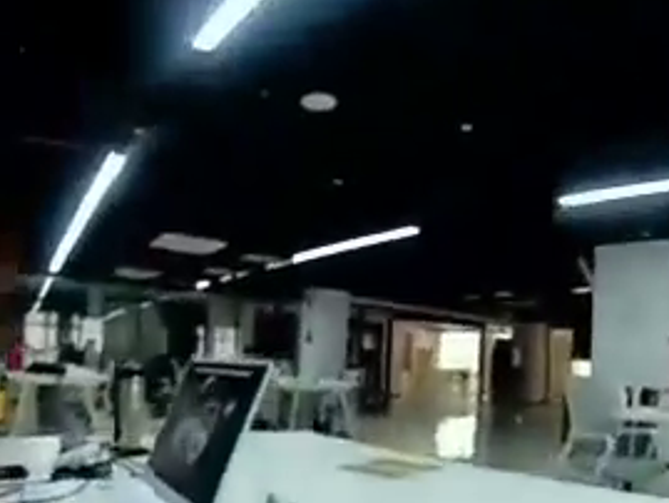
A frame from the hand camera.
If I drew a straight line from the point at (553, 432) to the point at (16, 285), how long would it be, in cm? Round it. About 581 cm.
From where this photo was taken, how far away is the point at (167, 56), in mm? About 2904 mm.
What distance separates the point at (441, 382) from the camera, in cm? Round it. About 459 cm.
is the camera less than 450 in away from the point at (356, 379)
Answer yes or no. Yes.
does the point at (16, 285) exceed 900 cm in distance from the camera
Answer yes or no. No.
